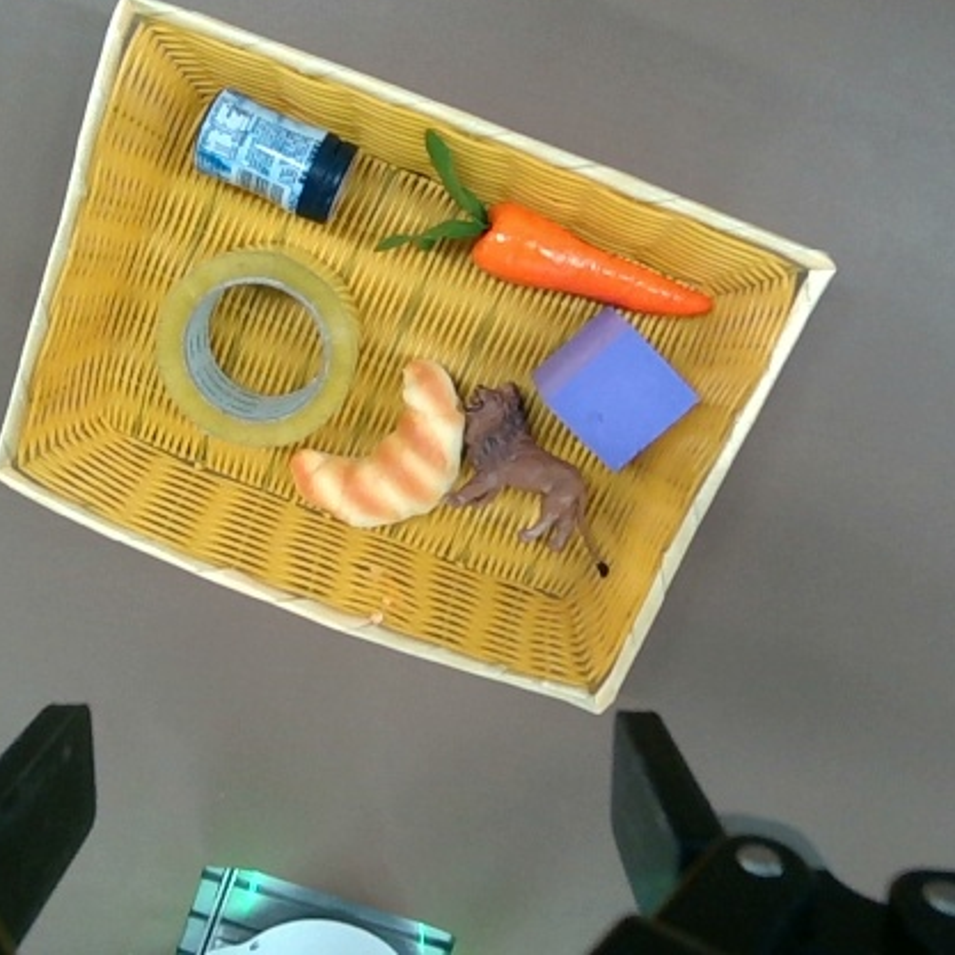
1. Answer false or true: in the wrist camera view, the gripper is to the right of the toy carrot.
false
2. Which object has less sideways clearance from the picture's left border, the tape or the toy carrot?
the tape
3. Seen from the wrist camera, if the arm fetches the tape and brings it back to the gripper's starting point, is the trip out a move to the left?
yes
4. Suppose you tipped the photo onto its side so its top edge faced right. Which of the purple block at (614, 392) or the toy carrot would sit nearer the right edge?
the toy carrot
